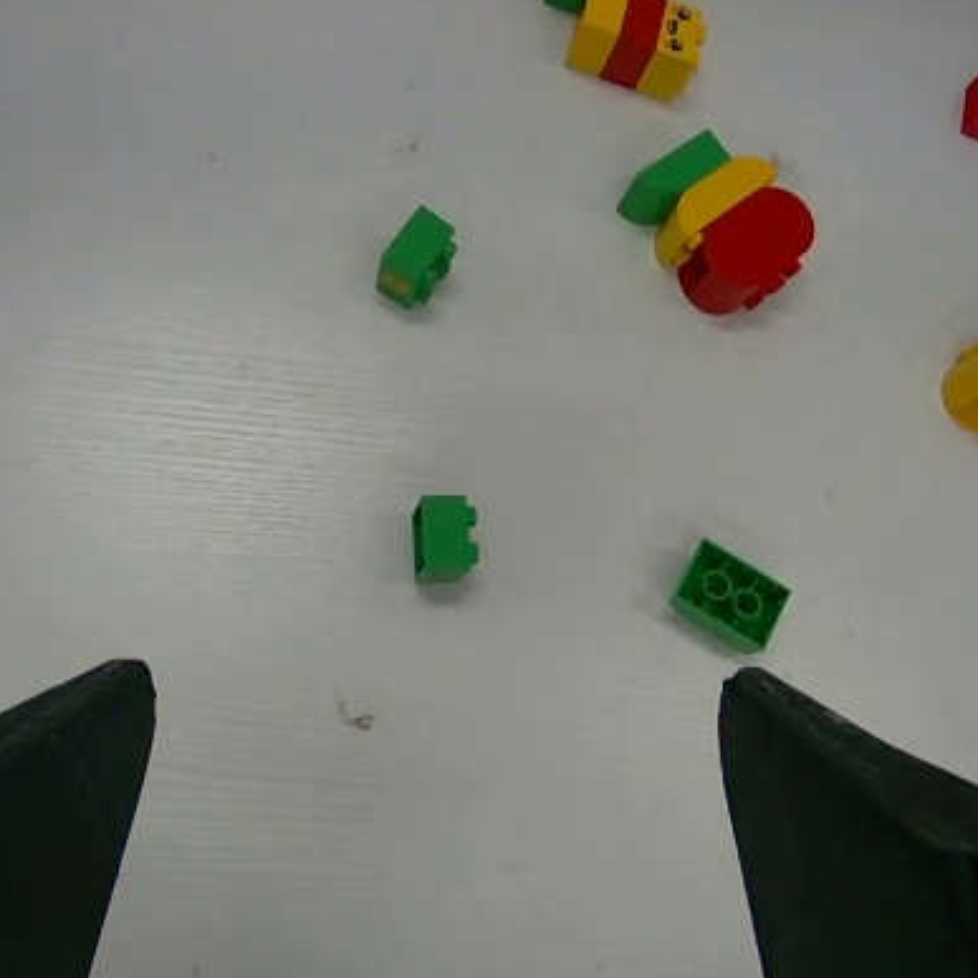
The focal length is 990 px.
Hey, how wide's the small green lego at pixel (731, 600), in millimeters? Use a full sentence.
A grasp on the small green lego at pixel (731, 600) requires a jaw opening of about 45 millimetres.
